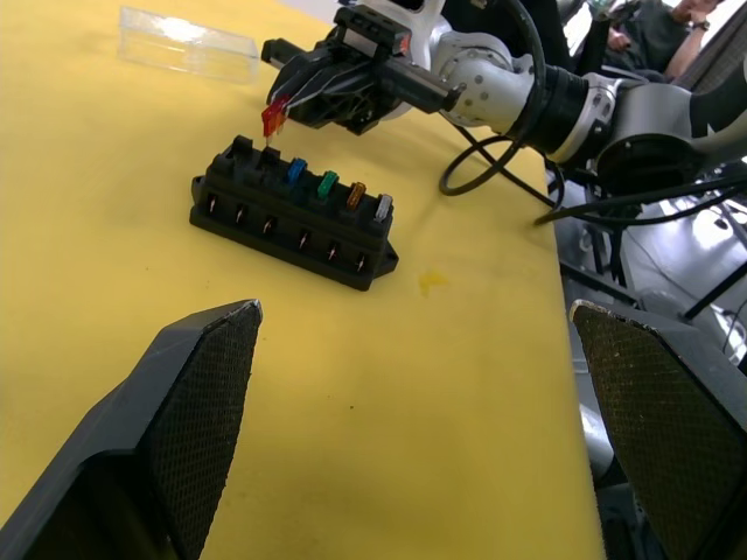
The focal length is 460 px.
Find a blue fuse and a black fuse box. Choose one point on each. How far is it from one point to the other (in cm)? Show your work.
Blue fuse: at (297, 168), depth ≈ 22.8 cm
Black fuse box: at (260, 201), depth ≈ 22.0 cm
Difference across the image ≈ 2.4 cm
Depth difference = 22.8 - 22.0 = 0.8 cm
Distance = √(difference across the image² + depth difference²) = √(2.4² + 0.8²) = 2.5 cm
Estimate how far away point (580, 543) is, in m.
0.17
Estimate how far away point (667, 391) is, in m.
0.07
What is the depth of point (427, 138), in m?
0.40
